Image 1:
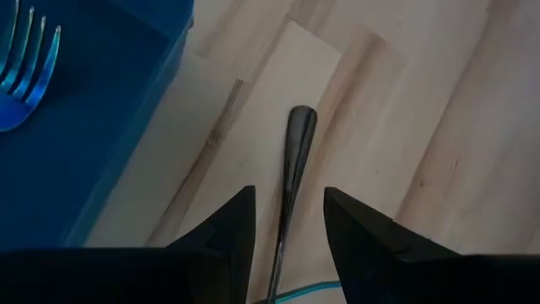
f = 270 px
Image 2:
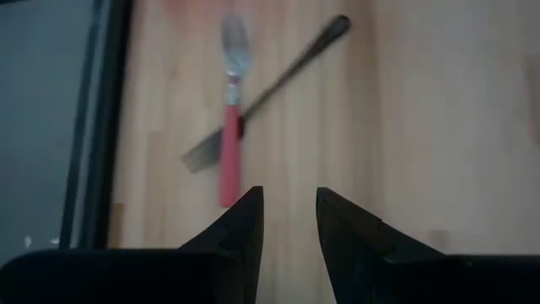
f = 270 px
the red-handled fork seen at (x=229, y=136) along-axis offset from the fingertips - 15cm
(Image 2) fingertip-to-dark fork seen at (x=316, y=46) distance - 20cm
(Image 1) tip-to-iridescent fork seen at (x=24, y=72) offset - left 13cm, up 5cm and forward 4cm
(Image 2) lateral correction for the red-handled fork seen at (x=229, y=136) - left
